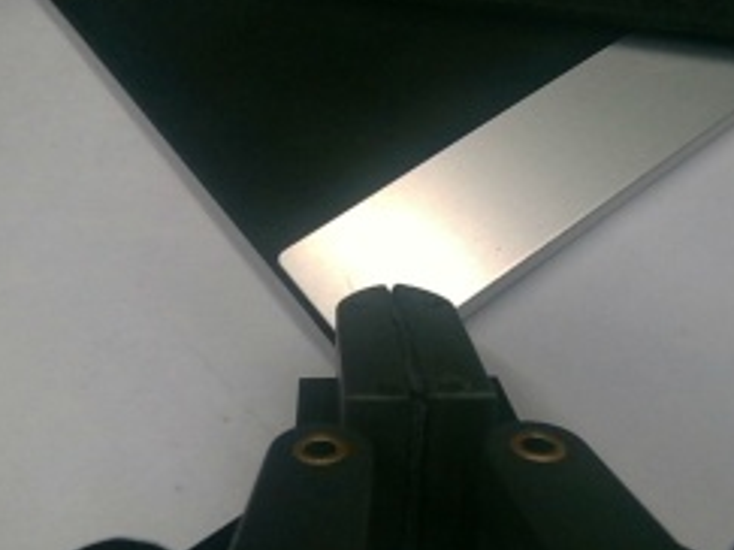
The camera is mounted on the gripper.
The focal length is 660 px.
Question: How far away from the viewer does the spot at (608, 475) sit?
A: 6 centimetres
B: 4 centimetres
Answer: A

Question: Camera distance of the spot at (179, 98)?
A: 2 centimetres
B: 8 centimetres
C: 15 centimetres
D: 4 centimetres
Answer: C

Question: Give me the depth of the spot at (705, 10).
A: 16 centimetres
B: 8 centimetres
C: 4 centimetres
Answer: A

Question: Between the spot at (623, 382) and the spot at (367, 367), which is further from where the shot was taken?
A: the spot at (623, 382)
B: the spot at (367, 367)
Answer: A

